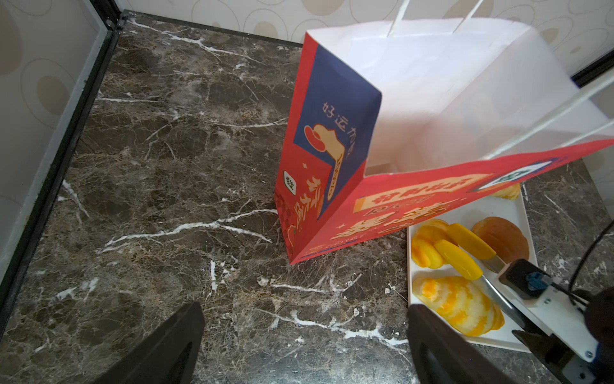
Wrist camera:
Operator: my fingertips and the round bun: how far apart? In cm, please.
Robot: 44.8
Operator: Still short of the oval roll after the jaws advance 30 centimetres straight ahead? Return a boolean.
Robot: false
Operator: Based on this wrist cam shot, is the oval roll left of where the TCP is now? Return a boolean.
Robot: false
